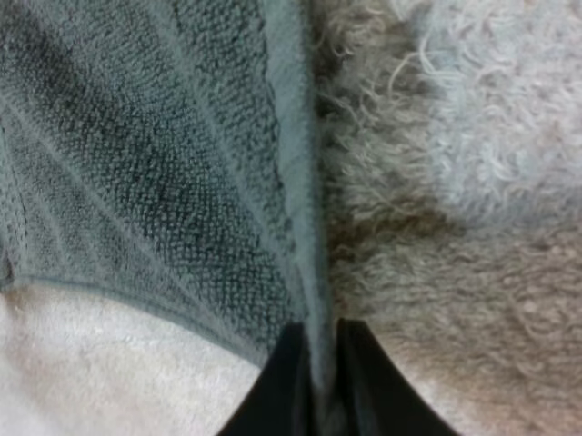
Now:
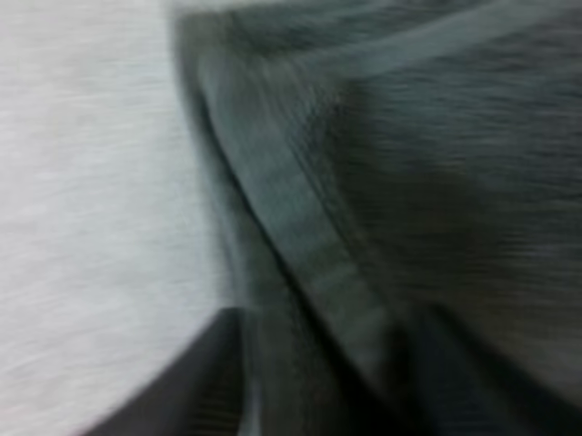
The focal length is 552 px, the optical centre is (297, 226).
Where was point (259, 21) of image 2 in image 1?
out of view
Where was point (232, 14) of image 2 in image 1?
out of view
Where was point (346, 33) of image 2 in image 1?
out of view
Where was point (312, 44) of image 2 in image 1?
out of view
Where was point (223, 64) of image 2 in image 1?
out of view
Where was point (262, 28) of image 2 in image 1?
out of view
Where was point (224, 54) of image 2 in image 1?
out of view
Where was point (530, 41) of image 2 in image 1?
out of view
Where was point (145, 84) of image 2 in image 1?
out of view
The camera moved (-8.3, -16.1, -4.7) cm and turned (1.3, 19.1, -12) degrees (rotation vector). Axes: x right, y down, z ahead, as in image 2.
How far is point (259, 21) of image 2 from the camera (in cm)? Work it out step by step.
In image 1: out of view, so can't triangulate
Estimated depth ~ 17.3 cm
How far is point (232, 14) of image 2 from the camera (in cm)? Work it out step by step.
In image 1: out of view, so can't triangulate
Estimated depth ~ 17.1 cm
